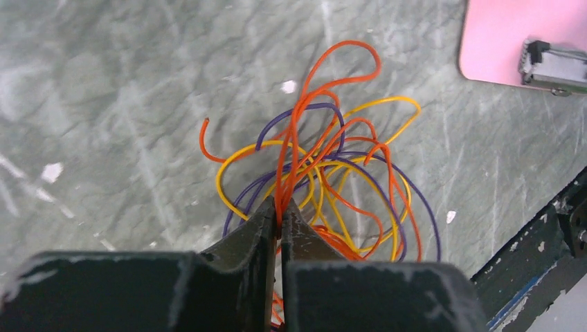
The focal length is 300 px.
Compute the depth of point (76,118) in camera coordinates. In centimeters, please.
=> Around 12.4 cm.
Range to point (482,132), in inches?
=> Around 8.4 in.
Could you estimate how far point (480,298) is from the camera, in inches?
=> Around 10.4 in.
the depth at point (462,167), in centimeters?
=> Around 21.5 cm.
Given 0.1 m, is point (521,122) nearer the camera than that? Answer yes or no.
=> No.
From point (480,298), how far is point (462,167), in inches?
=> Around 5.3 in.
